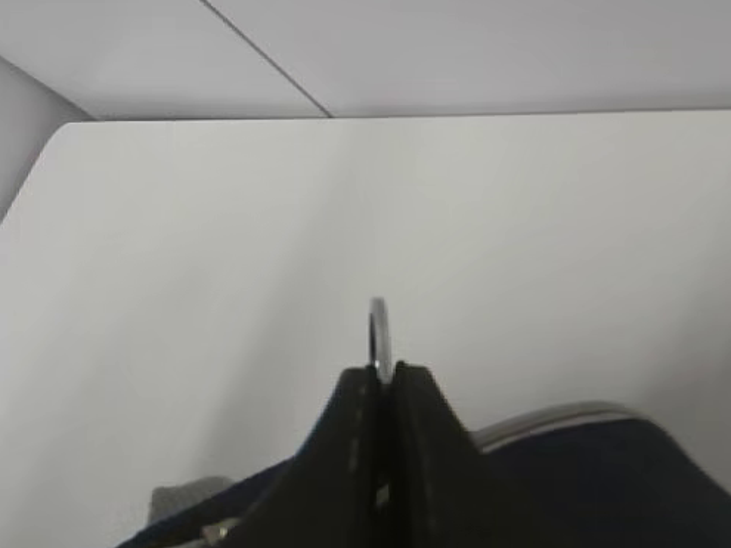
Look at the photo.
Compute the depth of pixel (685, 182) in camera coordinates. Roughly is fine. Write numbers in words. twenty-seven centimetres
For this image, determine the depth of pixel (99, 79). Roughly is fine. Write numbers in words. sixty-three centimetres
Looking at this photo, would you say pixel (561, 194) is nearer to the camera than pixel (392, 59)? yes
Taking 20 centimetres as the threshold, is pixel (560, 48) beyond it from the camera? yes
